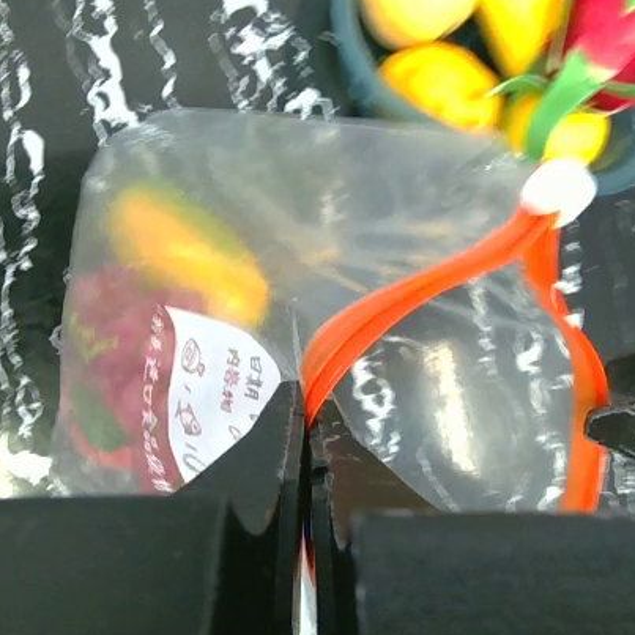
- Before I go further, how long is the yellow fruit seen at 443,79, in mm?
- 79 millimeters
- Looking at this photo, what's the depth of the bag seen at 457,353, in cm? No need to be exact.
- 44 centimeters
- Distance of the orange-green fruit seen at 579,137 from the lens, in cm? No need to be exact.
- 40 centimeters
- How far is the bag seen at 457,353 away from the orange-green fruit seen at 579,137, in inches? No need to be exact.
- 7 inches
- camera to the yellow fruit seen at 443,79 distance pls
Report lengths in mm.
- 392 millimeters
